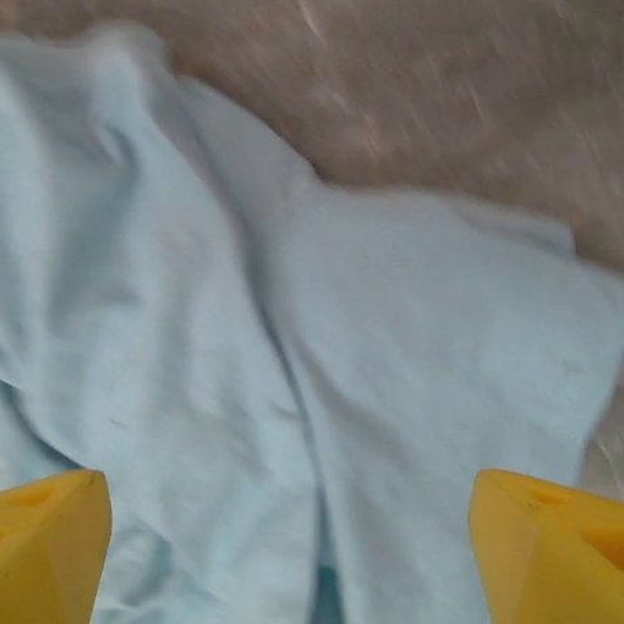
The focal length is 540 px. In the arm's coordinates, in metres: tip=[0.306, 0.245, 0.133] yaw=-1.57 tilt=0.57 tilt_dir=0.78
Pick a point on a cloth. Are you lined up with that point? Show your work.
Cloth: at (99, 275)
Where the gripper would land: (407, 381)
Gap right in the image ≈ -0.099 m
Gap up in the image ≈ 0.036 m
Image right, in the arm's axes = (cos(yaw), sin(yaw)) = (cos(-1.57), sin(-1.57)) = (0.001, -1.000)
Image up, in the arm's axes = (-sin(yaw), cos(yaw)) = (1.000, 0.001)
Move = gap right × image right + gap up × image up = -0.099 × (0.001, -1.000) + 0.036 × (1.000, 0.001) = (0.036, 0.099) m
New position = tip + move = (0.306, 0.245) + (0.036, 0.099) = (0.342, 0.344) m
Distance to move = √(0.036² + 0.099²) = 0.105 m
Lined up (within 0.02 m)? 0.105 ≥ 0.02, so no
